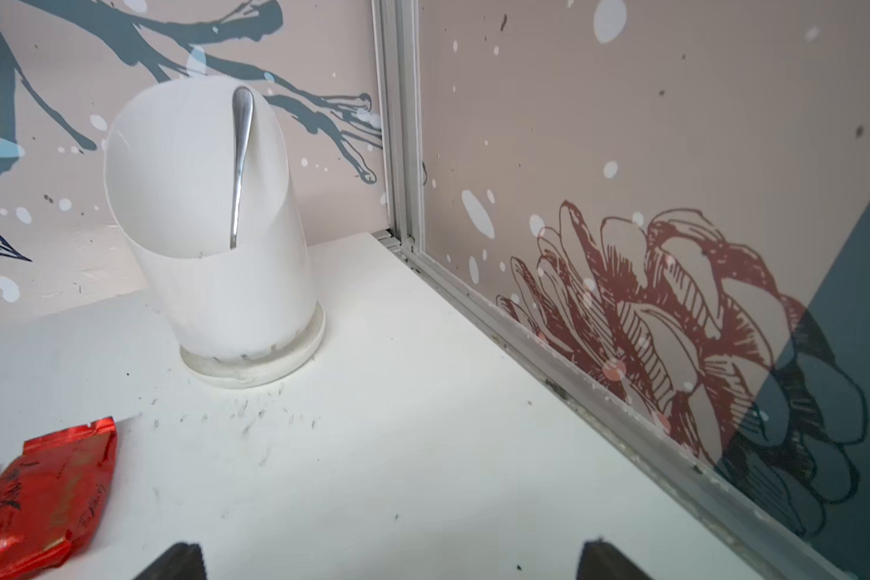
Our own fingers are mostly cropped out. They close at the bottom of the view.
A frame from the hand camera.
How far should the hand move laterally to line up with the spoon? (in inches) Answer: Something like 4.1 inches to the left.
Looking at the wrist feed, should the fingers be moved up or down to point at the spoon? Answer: Up, in the image.
